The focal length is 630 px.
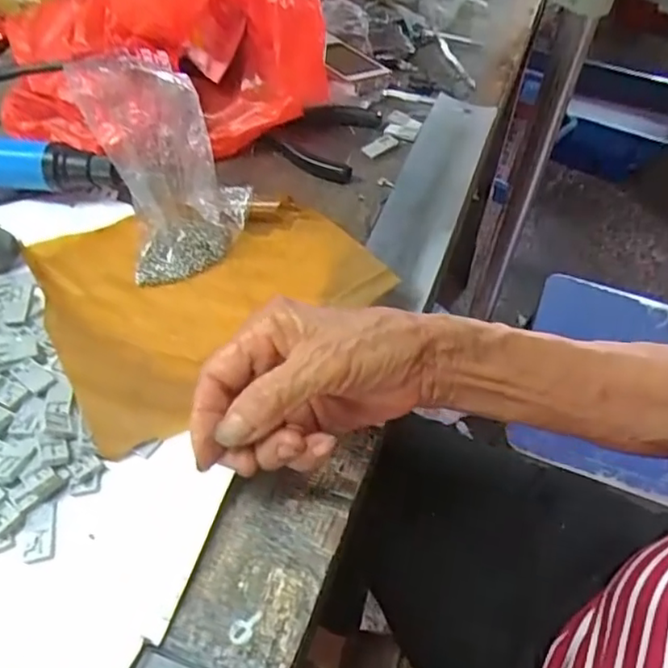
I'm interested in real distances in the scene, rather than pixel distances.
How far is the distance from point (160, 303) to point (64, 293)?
0.197 feet

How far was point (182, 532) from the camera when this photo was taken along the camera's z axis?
29.8cm

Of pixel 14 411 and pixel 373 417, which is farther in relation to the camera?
pixel 14 411

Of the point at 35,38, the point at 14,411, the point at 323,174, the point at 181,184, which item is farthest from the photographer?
the point at 35,38

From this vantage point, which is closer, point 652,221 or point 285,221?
point 285,221

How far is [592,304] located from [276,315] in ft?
3.31

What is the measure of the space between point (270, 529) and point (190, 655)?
6.5 cm

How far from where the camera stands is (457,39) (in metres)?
0.65

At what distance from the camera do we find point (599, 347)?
0.32m

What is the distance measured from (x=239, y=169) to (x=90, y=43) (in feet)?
0.61

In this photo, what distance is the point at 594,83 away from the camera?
175.2cm

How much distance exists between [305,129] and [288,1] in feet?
0.32

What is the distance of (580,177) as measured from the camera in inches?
66.59

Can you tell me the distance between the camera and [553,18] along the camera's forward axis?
680mm

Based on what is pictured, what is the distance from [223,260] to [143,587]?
0.22m

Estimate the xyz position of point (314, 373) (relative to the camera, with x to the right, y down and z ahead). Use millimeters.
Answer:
(-8, 17, 264)

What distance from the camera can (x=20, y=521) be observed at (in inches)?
11.76

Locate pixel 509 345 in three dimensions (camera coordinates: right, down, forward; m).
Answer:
(0.086, 0.006, 0.305)

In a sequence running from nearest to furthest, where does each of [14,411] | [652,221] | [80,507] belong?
[80,507] → [14,411] → [652,221]

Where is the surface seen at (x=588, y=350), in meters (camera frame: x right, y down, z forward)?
(0.128, 0.008, 0.314)

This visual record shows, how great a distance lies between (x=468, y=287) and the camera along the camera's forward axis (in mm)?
1393

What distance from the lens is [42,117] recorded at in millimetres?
504

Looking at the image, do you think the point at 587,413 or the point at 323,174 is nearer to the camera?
the point at 587,413
